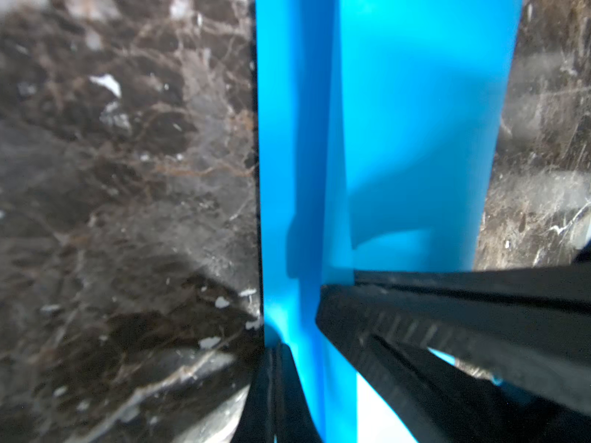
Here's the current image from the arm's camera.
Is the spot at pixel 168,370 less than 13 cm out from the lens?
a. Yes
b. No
a.
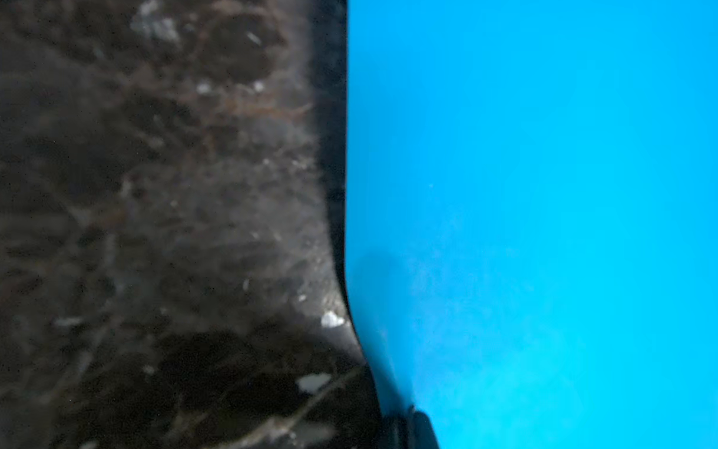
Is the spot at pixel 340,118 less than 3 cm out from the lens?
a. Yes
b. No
b.
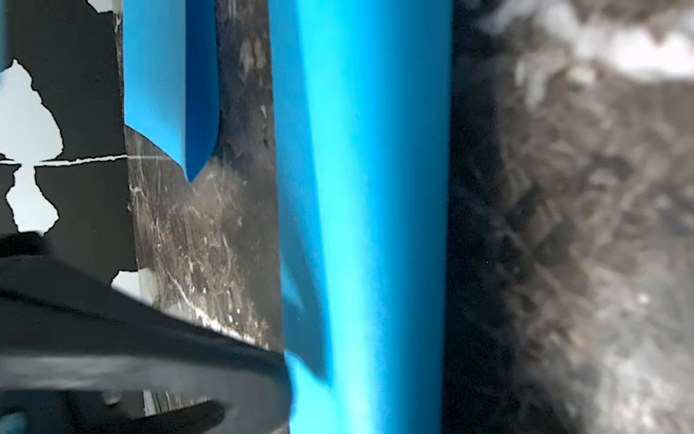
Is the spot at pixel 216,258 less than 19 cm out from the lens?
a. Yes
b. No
b.
